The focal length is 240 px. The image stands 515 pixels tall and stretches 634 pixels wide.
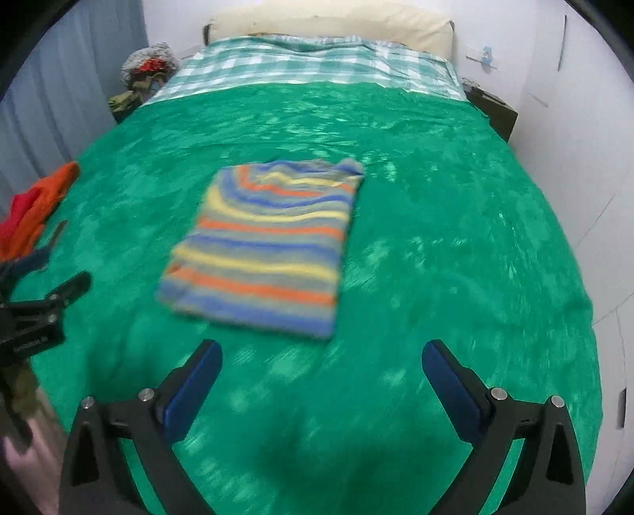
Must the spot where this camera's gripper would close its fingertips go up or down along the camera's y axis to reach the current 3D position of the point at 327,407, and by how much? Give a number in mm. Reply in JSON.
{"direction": "down", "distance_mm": 74}

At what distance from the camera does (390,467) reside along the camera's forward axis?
14.7cm

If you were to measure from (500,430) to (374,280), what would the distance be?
202mm

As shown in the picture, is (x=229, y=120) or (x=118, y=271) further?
(x=229, y=120)

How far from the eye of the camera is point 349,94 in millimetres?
614

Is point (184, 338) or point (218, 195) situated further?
point (218, 195)

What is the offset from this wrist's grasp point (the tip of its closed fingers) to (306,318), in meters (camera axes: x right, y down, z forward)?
(-0.015, 0.006, 0.094)

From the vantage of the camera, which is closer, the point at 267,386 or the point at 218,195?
the point at 267,386

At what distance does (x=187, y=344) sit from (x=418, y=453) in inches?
9.25

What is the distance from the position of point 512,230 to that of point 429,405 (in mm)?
277

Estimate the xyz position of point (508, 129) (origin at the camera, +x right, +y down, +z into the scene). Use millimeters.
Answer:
(1118, -852, 949)

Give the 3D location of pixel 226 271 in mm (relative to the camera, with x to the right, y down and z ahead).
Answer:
(-104, -1, 254)

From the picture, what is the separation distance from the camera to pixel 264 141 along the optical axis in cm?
41.6

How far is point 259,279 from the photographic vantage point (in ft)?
0.811

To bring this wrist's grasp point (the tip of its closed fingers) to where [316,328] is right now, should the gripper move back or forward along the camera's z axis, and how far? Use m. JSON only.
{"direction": "forward", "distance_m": 0.088}

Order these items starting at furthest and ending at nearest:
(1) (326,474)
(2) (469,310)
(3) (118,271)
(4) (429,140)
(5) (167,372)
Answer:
1. (4) (429,140)
2. (3) (118,271)
3. (2) (469,310)
4. (5) (167,372)
5. (1) (326,474)

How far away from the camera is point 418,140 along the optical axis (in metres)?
0.419

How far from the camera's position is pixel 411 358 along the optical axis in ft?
0.654

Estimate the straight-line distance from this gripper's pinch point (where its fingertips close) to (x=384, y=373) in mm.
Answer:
98

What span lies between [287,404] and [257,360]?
0.047m

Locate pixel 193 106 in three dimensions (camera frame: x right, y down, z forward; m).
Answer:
(-0.464, -0.600, 0.647)

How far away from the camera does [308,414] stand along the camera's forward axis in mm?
177

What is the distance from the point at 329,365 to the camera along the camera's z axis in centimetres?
20.1

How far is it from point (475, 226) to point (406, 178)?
12.8 cm

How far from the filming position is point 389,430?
0.166 meters

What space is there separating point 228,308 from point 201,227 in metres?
0.132

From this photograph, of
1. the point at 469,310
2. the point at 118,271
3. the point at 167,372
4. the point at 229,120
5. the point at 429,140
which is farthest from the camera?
the point at 229,120
